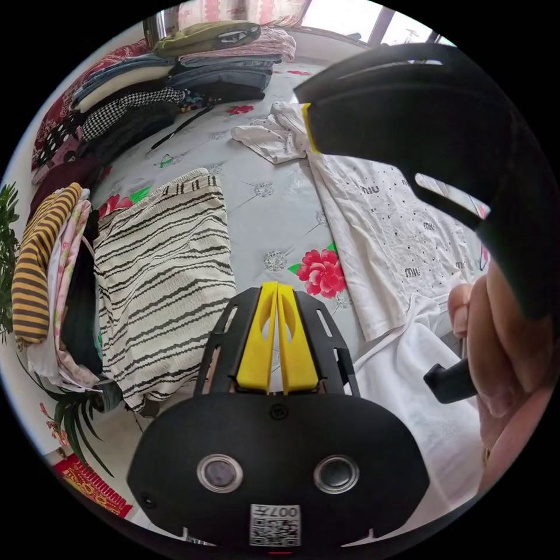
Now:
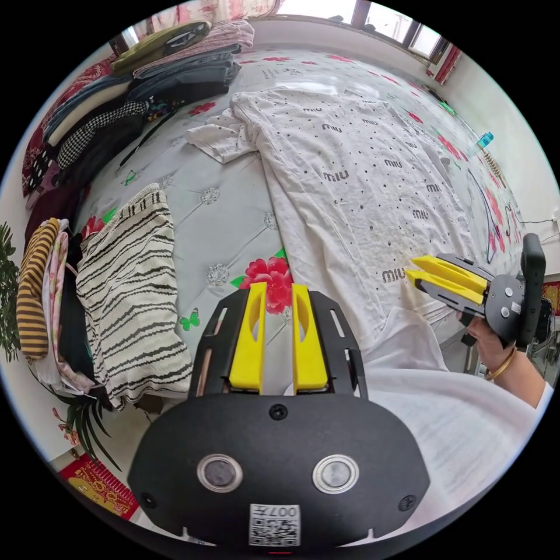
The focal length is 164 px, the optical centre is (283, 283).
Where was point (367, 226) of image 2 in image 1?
[393, 232]
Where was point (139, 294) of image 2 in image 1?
[201, 268]
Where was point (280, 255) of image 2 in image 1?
[331, 248]
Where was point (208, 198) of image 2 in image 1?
[263, 191]
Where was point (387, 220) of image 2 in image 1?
[406, 229]
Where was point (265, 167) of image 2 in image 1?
[314, 174]
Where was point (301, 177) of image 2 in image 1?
[345, 187]
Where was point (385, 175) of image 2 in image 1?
[403, 193]
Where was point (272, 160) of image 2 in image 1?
[323, 168]
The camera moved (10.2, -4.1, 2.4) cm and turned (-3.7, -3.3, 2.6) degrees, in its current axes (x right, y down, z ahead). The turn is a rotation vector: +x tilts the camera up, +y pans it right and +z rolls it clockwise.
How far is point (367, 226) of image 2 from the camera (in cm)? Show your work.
Match in image 1: (393, 232)
Lens distortion: too large to triangulate
Depth ≈ 24.6 cm
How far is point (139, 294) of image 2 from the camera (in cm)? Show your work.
Match in image 1: (201, 268)
Lens distortion: too large to triangulate
Depth ≈ 16.9 cm
